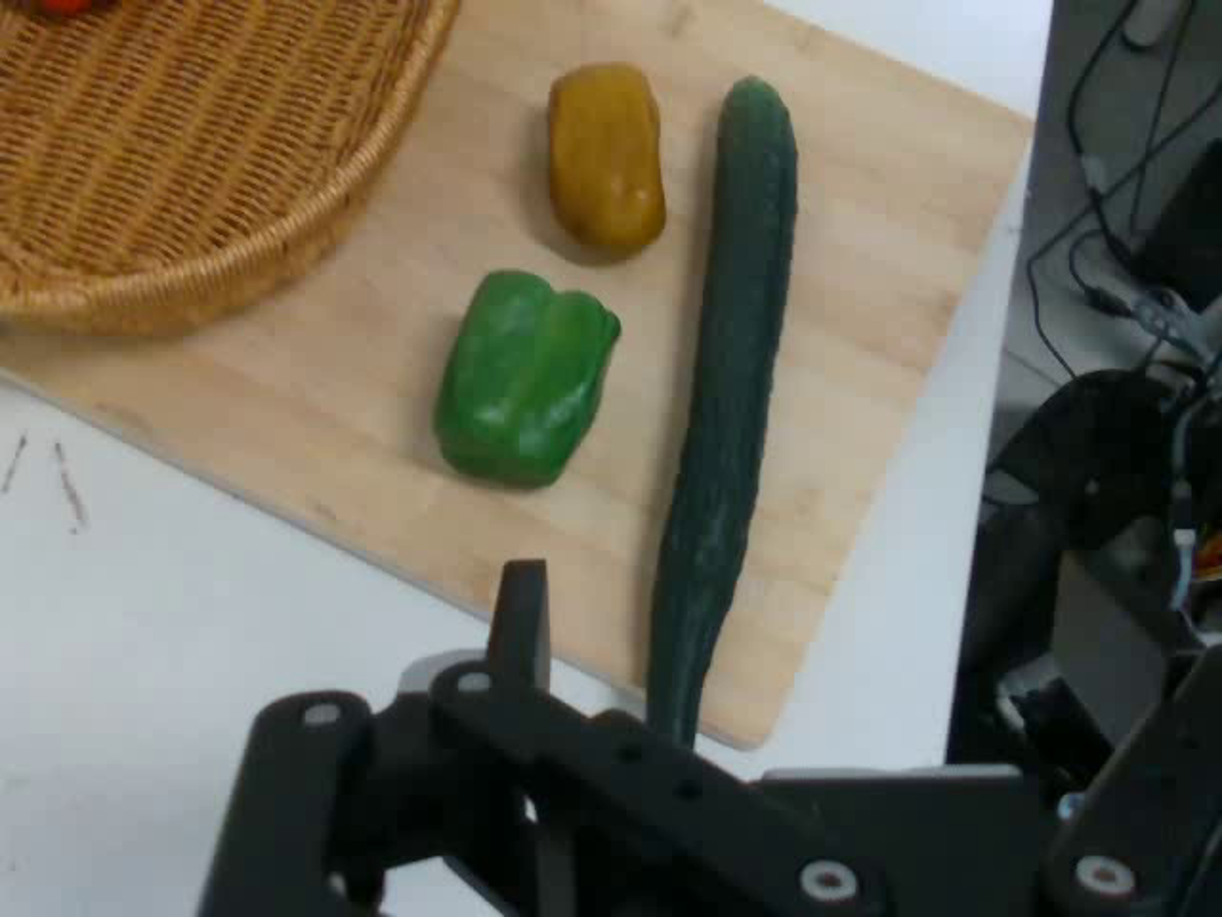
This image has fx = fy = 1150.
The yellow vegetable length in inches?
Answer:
3.5 inches.
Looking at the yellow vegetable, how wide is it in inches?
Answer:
1.9 inches.
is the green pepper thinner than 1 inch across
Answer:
No.
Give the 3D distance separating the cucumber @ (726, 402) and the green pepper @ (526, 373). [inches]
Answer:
3.5 inches.
